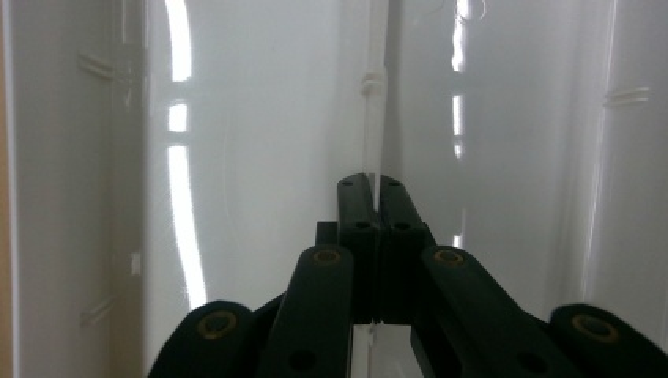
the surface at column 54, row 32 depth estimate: 5 inches.
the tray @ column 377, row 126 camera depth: 7 inches.
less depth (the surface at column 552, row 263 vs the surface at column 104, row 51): The surface at column 104, row 51.
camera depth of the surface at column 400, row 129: 7 inches.
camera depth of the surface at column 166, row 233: 7 inches.
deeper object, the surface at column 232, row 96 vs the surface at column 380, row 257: The surface at column 232, row 96.
